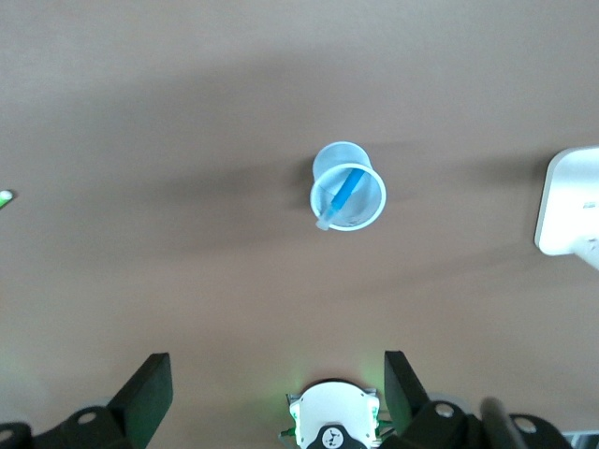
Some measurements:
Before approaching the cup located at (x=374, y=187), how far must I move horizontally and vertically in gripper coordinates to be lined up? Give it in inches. 4.2 in to the right and 2.9 in up
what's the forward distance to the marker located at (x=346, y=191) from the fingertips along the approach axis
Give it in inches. ~12.4 in
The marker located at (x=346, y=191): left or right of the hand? right
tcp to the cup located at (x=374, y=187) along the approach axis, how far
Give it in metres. ~0.309 m
